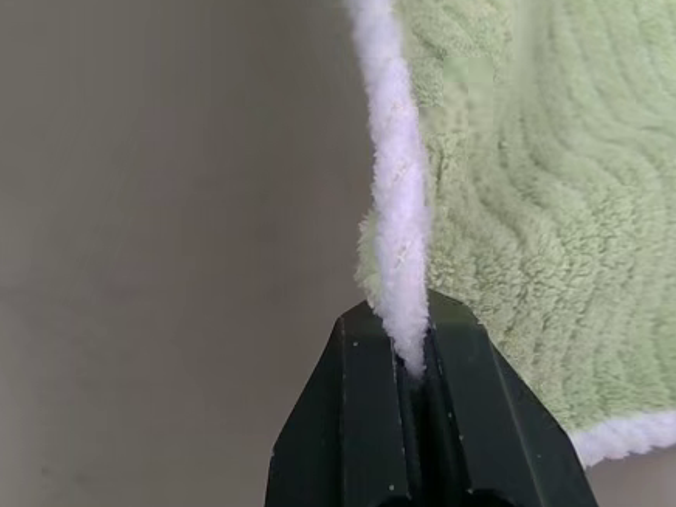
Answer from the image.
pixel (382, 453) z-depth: 6 cm
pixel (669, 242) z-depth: 11 cm
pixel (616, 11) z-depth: 14 cm
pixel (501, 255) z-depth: 10 cm
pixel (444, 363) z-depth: 7 cm
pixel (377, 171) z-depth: 8 cm
